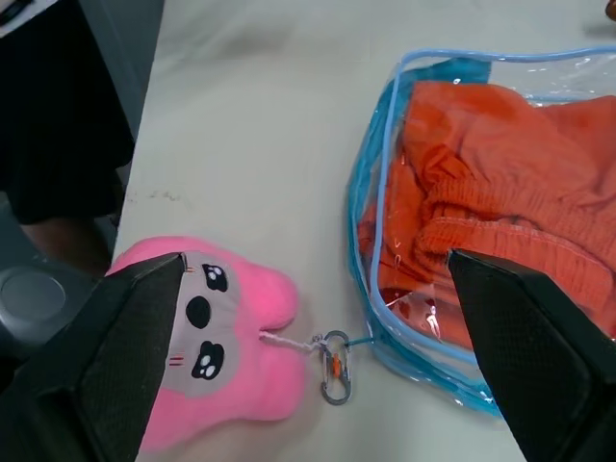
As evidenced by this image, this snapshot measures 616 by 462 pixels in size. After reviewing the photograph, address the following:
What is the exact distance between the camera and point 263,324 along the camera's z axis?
0.585 feet

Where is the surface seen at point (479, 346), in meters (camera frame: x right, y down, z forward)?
(0.040, 0.026, 0.086)

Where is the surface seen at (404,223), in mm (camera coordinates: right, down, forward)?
(55, -4, 209)

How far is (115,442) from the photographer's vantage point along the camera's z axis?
63mm

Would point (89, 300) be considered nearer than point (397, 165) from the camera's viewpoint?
Yes

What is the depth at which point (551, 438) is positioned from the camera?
6.4 centimetres

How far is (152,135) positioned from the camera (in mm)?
335

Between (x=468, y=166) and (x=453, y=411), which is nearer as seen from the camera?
(x=453, y=411)

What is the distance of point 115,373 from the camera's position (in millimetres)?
63

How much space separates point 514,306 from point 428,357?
0.324ft

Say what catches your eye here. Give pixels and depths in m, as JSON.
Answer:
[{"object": "clip", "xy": [333, 366], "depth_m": 0.184}]

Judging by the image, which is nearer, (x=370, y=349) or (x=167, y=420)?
(x=167, y=420)

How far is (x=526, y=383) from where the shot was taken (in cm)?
7.0

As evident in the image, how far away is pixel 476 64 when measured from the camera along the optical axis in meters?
0.29

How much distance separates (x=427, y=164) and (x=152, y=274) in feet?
0.63

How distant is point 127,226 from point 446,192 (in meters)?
0.21

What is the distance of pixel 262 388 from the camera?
15.6cm

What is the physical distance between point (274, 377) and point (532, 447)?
0.11 m
